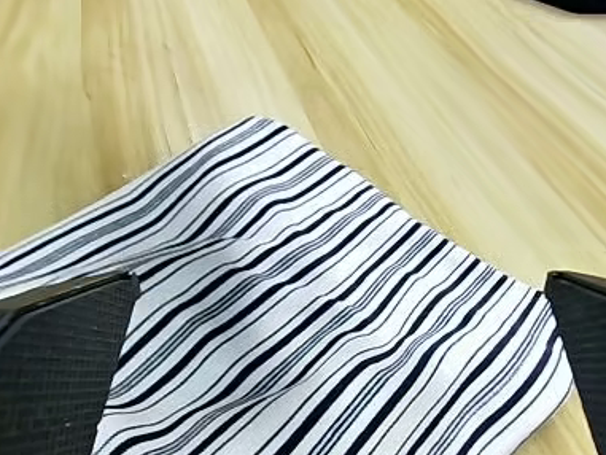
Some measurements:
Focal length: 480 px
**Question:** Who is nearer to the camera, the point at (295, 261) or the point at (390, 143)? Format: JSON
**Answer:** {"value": "point at (295, 261)"}

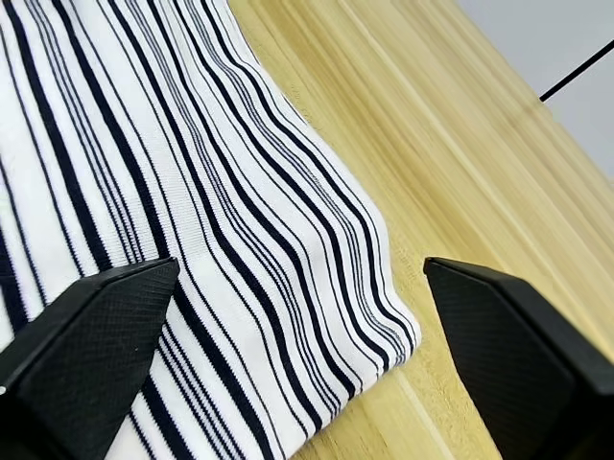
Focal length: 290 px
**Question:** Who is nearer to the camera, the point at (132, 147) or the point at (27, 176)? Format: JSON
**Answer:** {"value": "point at (27, 176)"}

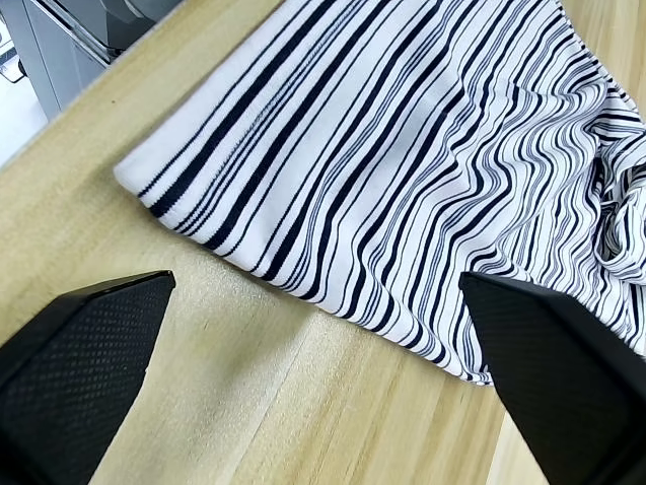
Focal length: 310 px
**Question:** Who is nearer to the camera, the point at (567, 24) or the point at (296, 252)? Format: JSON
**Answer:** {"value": "point at (296, 252)"}

